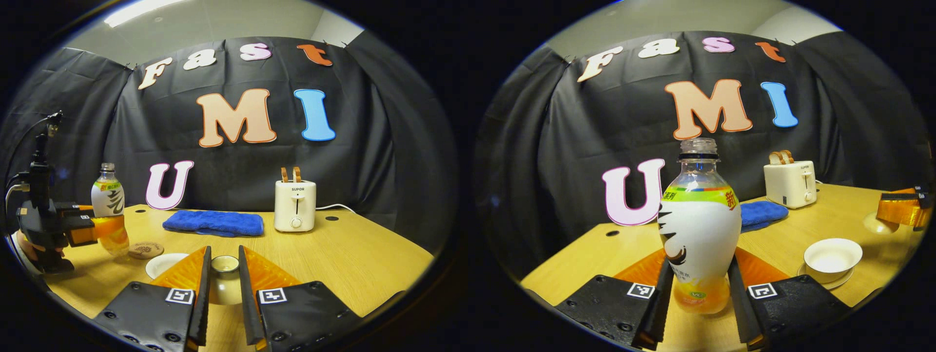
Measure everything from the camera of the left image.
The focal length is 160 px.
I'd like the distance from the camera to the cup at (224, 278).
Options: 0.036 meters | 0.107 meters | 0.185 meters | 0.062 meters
0.107 meters

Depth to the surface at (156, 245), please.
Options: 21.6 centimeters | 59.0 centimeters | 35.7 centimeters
35.7 centimeters

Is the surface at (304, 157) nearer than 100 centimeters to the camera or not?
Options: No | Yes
Yes

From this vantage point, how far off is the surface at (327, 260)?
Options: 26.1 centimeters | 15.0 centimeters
26.1 centimeters

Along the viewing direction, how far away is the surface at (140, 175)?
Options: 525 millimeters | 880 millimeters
880 millimeters

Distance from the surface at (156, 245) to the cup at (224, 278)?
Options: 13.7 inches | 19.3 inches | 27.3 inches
13.7 inches

